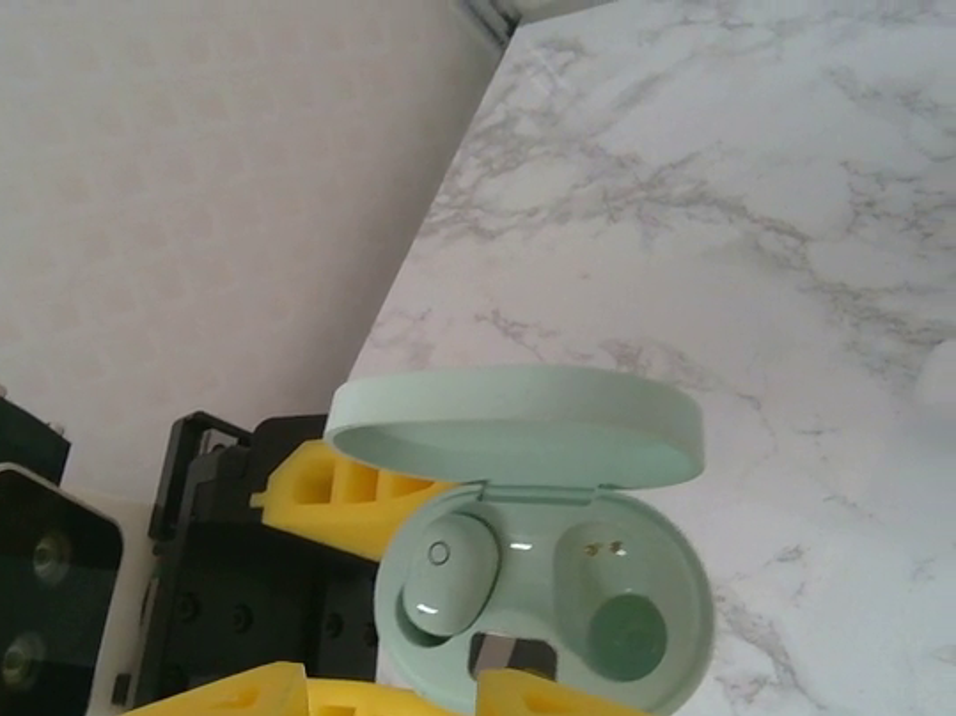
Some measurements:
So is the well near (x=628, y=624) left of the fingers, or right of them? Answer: right
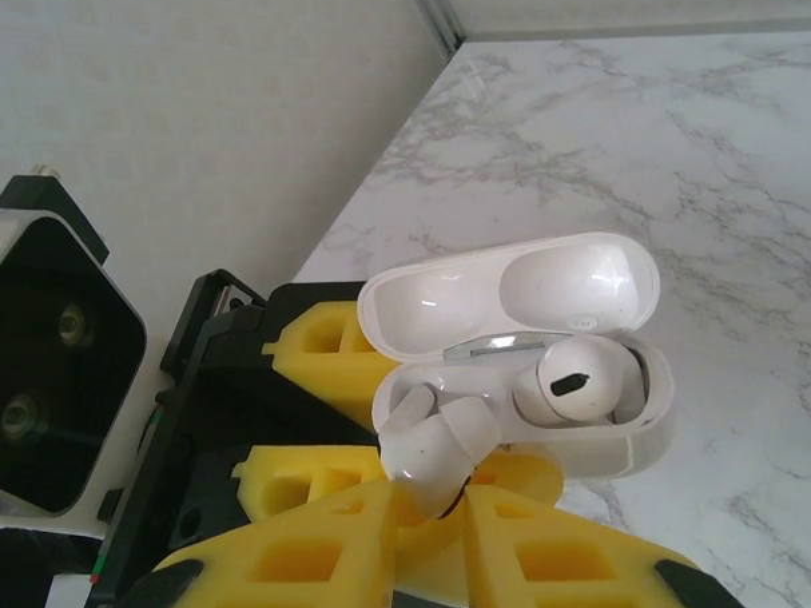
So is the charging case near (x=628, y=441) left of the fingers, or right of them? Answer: right
